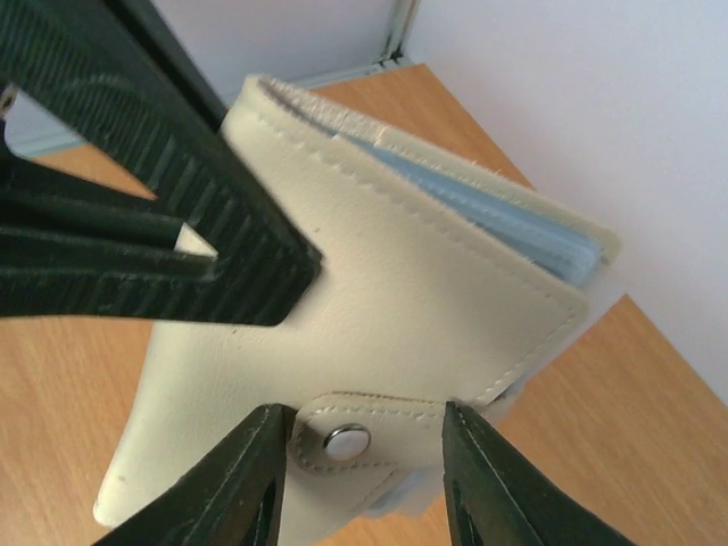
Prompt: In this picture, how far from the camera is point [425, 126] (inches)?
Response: 26.1 in

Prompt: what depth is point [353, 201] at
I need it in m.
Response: 0.069 m

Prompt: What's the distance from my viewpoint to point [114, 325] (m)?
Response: 0.427 m

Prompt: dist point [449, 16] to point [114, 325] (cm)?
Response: 61.0 cm

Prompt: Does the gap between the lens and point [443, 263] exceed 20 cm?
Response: No

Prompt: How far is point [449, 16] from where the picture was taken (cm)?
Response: 65.6 cm

